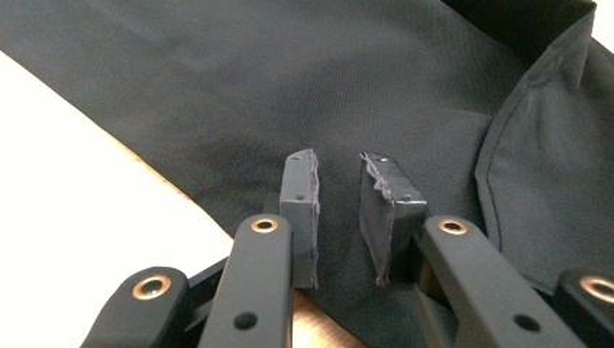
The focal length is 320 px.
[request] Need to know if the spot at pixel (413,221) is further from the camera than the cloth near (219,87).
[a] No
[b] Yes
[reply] a
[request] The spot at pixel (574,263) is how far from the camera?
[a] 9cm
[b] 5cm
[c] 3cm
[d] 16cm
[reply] d
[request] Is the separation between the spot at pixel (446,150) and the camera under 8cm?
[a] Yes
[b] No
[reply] b
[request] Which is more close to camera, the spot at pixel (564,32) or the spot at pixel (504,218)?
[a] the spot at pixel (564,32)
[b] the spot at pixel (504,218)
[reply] b
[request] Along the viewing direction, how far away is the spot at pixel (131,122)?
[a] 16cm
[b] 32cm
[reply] a
